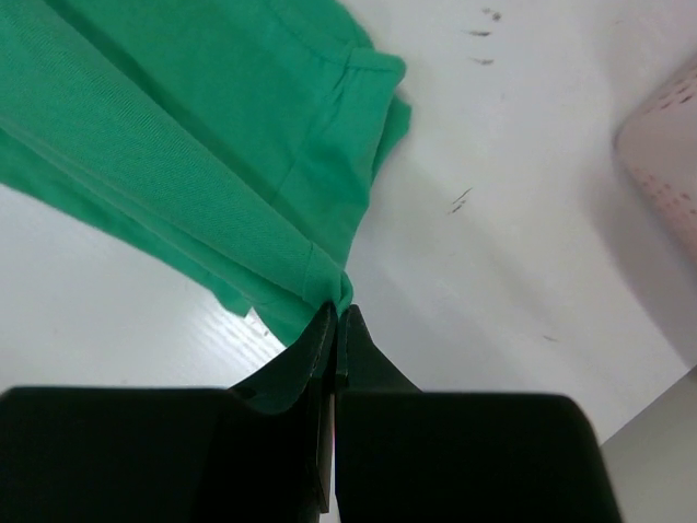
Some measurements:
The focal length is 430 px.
Query: distance camera point (490, 380)
Result: Around 12 inches.
Query: distance camera point (323, 283)
Result: Around 6 inches.
Query: distance camera point (578, 102)
Result: Around 9 inches.
Query: distance camera point (504, 286)
Result: Around 11 inches.
Query: distance camera point (442, 185)
Result: Around 10 inches.
